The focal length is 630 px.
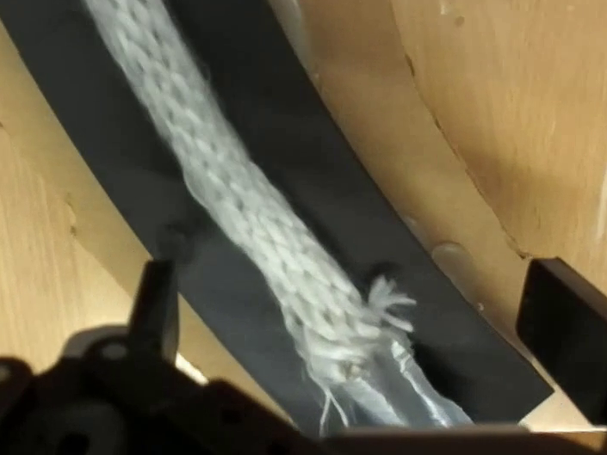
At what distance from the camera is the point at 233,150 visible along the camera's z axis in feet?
0.55

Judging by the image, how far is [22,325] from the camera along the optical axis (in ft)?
0.86

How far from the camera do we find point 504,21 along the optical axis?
0.24 metres

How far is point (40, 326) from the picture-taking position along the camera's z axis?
0.858 feet

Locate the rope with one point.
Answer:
(219, 162)

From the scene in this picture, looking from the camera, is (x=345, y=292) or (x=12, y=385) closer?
(x=12, y=385)

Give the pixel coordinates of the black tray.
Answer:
(331, 199)

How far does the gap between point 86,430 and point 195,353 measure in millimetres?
112

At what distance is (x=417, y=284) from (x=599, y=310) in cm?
5.8

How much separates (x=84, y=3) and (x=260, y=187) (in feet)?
0.21

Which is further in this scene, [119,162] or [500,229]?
[500,229]

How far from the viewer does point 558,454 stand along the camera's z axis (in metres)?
0.09

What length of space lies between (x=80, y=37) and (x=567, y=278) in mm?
135

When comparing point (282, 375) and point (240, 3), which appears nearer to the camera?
point (240, 3)

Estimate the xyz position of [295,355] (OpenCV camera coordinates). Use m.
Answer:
(-0.003, 0.039, 0.190)

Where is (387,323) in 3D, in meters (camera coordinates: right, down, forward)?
(0.025, 0.029, 0.187)

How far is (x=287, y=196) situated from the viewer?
0.17 m

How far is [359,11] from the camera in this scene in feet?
0.60

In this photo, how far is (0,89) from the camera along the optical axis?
7.17 inches
